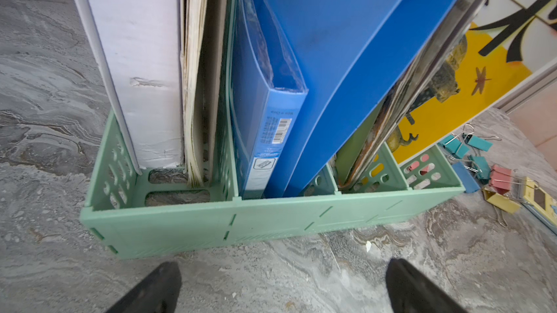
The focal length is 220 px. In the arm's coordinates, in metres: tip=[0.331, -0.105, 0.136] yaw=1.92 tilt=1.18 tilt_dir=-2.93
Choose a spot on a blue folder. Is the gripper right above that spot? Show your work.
Blue folder: pixel (359, 22)
Spot straight below the gripper: (237, 302)
Gap right in the picture: about 0.005 m
Gap up in the picture: about 0.064 m
Picture right, in the arm's axes = (cos(yaw), sin(yaw)) = (cos(1.92), sin(1.92)) = (-0.342, 0.940)
Picture up, in the arm's axes = (-sin(yaw), cos(yaw)) = (-0.940, -0.342)
Move = gap right * picture right + gap up * picture up = 0.005 * (-0.342, 0.940) + 0.064 * (-0.940, -0.342) = (-0.062, -0.017) m
New position = tip + move = (0.331, -0.105) + (-0.062, -0.017) = (0.269, -0.122) m
Length of the move = sqrt((-0.062)^2 + (-0.017)^2) = 0.064 m
Lined up (within 0.02 m)? 0.064 >= 0.02, so no
